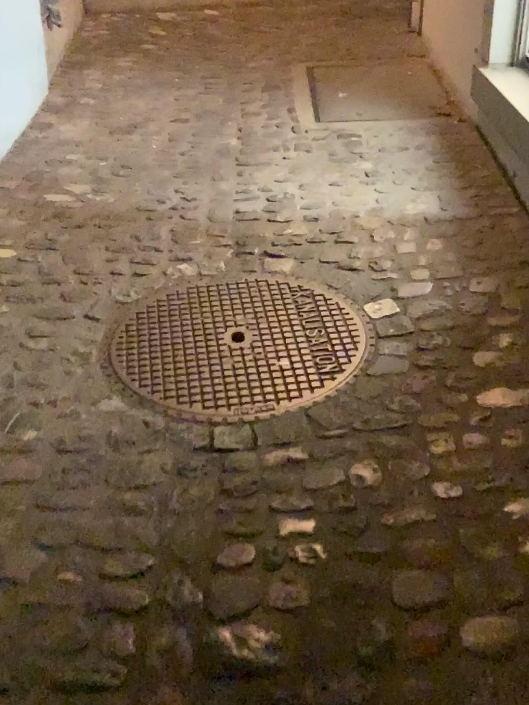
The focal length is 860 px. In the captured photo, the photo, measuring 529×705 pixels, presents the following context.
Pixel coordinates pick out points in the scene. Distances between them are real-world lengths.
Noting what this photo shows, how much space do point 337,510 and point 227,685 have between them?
44 centimetres

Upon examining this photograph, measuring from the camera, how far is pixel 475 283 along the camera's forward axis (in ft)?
8.04

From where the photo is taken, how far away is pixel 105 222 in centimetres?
291

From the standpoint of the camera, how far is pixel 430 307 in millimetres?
2361

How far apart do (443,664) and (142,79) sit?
362 centimetres

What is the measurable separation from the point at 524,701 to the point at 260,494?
665 mm

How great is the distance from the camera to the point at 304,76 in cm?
435

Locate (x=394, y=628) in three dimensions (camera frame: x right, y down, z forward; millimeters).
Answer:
(221, 469, 1455)

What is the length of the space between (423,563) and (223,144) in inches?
93.2

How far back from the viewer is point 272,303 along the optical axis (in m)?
2.45

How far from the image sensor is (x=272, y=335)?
7.56 ft

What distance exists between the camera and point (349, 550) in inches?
63.8

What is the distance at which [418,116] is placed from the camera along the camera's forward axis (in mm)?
3739

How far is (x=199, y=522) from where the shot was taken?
1715 millimetres

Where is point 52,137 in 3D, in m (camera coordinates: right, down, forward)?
(-0.88, -0.90, 3.59)

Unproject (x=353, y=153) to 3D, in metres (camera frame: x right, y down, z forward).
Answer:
(0.35, -0.79, 3.40)

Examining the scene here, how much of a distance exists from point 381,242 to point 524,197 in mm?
504

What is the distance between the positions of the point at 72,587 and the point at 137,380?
0.69 meters
